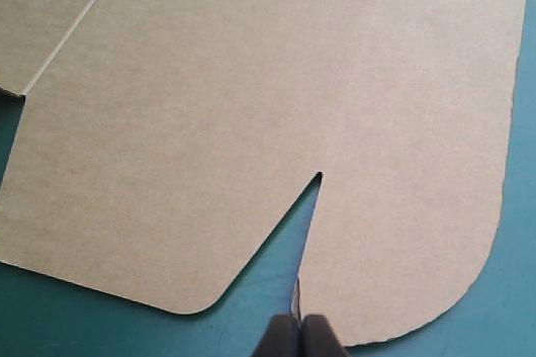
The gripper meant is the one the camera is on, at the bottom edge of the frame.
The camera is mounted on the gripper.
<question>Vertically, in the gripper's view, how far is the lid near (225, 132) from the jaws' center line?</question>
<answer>up: 1.9 cm</answer>
